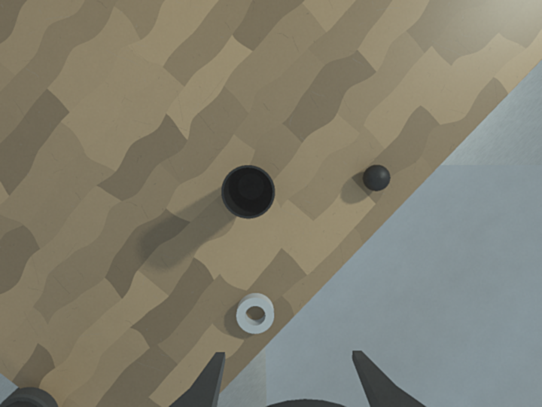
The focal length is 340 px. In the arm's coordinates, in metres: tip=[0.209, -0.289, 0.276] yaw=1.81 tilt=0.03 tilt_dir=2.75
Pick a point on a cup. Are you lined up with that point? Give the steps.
Cup: at (248, 191)
Where the gripper would land: (269, 222)
Gap right in the image ≈ -0.032 m
Gap up in the image ≈ 0.049 m
Image right, in the arm's axes = (cos(yaw), sin(yaw)) = (cos(1.81), sin(1.81)) = (-0.237, 0.972)
Image up, in the arm's axes = (-sin(yaw), cos(yaw)) = (-0.972, -0.237)
Move = gap right × image right + gap up × image up = -0.032 × (-0.237, 0.972) + 0.049 × (-0.972, -0.237) = (-0.040, -0.043) m
New position = tip + move = (0.209, -0.289) + (-0.040, -0.043) = (0.169, -0.332) m
Length of the move = √((-0.040)² + (-0.043)²) = 0.059 m
Lined up (within 0.02 m)? 0.059 ≥ 0.02, so no
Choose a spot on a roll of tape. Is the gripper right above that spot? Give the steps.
Roll of tape: at (251, 323)
Where the gripper would land: (269, 222)
Gap right in the image ≈ -0.029 m
Gap up in the image ≈ -0.157 m
Image right, in the arm's axes = (cos(yaw), sin(yaw)) = (cos(1.81), sin(1.81)) = (-0.237, 0.972)
Image up, in the arm's axes = (-sin(yaw), cos(yaw)) = (-0.972, -0.237)
Move = gap right × image right + gap up × image up = -0.029 × (-0.237, 0.972) + (-0.157) × (-0.972, -0.237) = (0.159, 0.009) m
New position = tip + move = (0.209, -0.289) + (0.159, 0.009) = (0.368, -0.280) m
Length of the move = √(0.159² + 0.009²) = 0.159 m
Lined up (within 0.02 m)? 0.159 ≥ 0.02, so no
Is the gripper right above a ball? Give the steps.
Ball: at (376, 178)
Where the gripper would land: (269, 222)
Gap right in the image ≈ 0.153 m
Gap up in the image ≈ 0.070 m
Image right, in the arm's axes = (cos(yaw), sin(yaw)) = (cos(1.81), sin(1.81)) = (-0.237, 0.972)
Image up, in the arm's axes = (-sin(yaw), cos(yaw)) = (-0.972, -0.237)
Move = gap right × image right + gap up × image up = 0.153 × (-0.237, 0.972) + 0.070 × (-0.972, -0.237) = (-0.104, 0.132) m
New position = tip + move = (0.209, -0.289) + (-0.104, 0.132) = (0.105, -0.157) m
Length of the move = √((-0.104)² + 0.132²) = 0.168 m
Lined up (within 0.02 m)? 0.168 ≥ 0.02, so no
